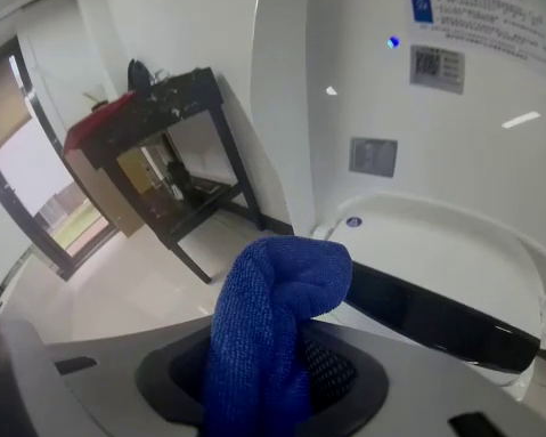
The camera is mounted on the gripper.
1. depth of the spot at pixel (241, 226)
Approx. 113.2 centimeters.
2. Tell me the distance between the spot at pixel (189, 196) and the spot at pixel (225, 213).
Approx. 43.8 centimeters.
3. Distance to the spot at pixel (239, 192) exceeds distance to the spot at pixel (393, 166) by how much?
Approx. 69.8 centimeters.
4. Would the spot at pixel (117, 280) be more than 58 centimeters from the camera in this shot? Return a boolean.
True
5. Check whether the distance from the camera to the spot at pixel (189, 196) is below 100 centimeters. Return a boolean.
True
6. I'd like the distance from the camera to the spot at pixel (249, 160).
Approx. 76.5 centimeters.
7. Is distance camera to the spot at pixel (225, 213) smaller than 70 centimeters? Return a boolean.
False
